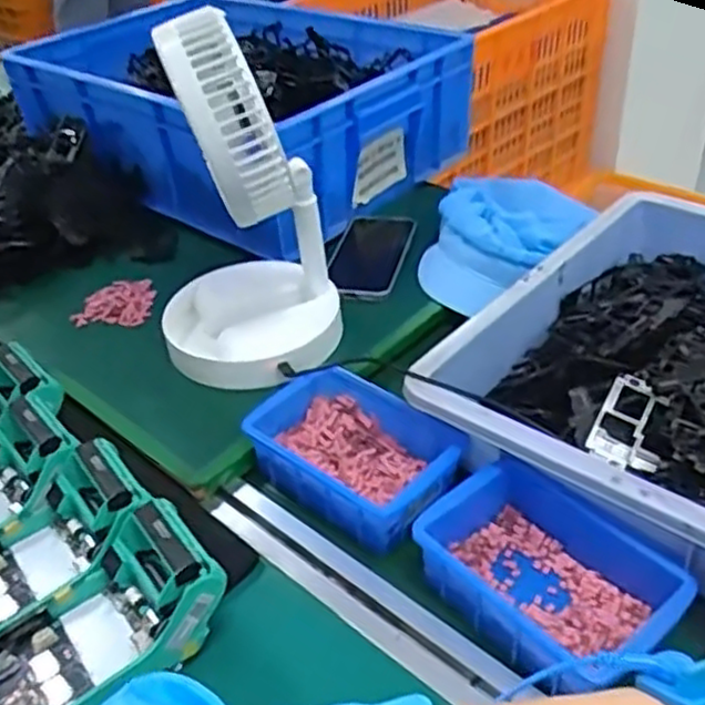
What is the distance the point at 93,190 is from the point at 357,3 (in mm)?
825

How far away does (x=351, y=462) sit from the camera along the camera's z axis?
23.43 inches

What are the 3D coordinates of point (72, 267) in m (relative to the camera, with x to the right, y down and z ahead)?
(-0.291, -0.088, 0.812)

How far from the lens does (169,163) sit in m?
0.814

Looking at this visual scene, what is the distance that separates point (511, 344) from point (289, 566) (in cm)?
25.4

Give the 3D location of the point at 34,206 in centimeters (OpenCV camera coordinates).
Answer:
(-34.2, -15.7, 83.8)

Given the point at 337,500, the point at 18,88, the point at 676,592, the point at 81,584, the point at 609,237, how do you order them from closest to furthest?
the point at 676,592, the point at 81,584, the point at 337,500, the point at 609,237, the point at 18,88

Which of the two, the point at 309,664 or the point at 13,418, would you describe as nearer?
the point at 309,664

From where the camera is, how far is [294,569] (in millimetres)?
535

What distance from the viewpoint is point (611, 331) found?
0.607m

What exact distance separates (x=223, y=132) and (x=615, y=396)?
320 millimetres

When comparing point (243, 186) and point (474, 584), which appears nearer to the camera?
point (474, 584)

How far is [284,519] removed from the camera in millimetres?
584

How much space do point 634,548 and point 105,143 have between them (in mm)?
703

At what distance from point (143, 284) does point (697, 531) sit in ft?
1.841

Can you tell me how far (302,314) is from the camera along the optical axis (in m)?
0.690

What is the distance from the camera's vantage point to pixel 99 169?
0.881 metres

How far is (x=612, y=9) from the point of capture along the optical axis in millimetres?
1367

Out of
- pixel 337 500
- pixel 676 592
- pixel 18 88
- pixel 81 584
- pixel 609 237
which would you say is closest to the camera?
pixel 676 592

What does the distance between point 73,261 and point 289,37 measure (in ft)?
1.327

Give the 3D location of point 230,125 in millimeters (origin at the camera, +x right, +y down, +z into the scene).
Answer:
(-82, -152, 522)

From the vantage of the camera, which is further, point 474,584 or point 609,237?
point 609,237

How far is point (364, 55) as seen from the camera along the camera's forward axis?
2.993ft
